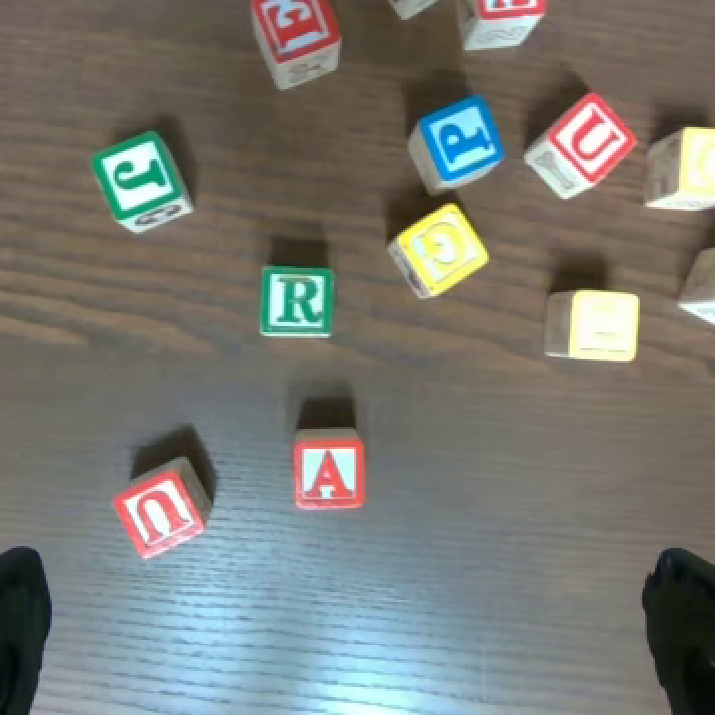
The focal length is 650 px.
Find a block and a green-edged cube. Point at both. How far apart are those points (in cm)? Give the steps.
Block: pixel (586, 142), depth ≈ 28.0 cm
Green-edged cube: pixel (294, 316), depth ≈ 27.4 cm
Difference in the image plane ≈ 14.8 cm
Depth difference = 28.0 − 27.4 = 0.6 cm
Straight-line distance = √(difference in the image plane² + depth difference²) = √(14.8² + 0.6²) = 14.8 cm
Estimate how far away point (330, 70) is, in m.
0.297
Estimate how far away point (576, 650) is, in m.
0.321
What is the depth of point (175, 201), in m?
0.270
